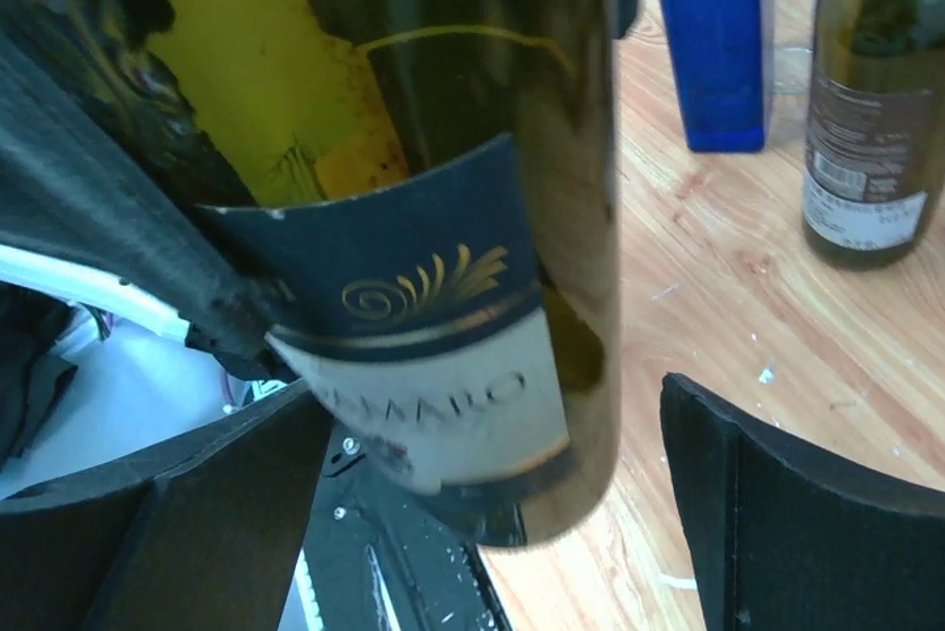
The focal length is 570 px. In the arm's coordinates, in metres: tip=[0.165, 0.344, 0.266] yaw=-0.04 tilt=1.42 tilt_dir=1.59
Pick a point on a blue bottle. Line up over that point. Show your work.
Blue bottle: at (719, 29)
Going straight down, the gripper lands at: (650, 543)
Error right in the picture ≈ 0.098 m
Error up in the picture ≈ 0.281 m
Picture right, in the arm's axes = (cos(yaw), sin(yaw)) = (cos(-0.04), sin(-0.04)) = (0.999, -0.040)
Picture up, in the arm's axes = (-sin(yaw), cos(yaw)) = (0.040, 0.999)
Move = error right × picture right + error up × picture up = 0.098 × (0.999, -0.040) + 0.281 × (0.040, 0.999) = (0.109, 0.277) m
Target = tip + move = (0.165, 0.344) + (0.109, 0.277) = (0.274, 0.621) m
Length of the move = √(0.109² + 0.277²) = 0.298 m
Lined up before moving (within 0.02 m)? 0.298 ≥ 0.02, so no
